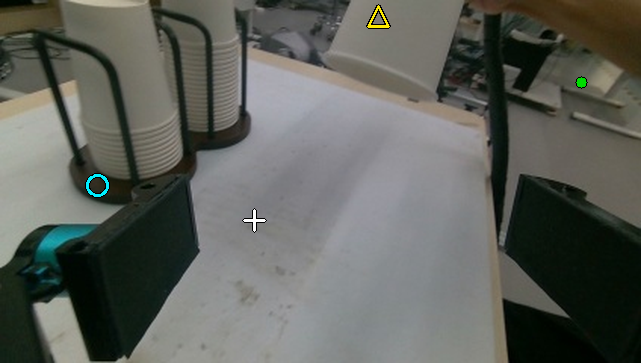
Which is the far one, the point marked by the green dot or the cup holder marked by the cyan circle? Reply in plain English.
The point marked by the green dot, I'd say.
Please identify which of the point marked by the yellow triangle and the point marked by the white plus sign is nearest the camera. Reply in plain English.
The point marked by the yellow triangle.
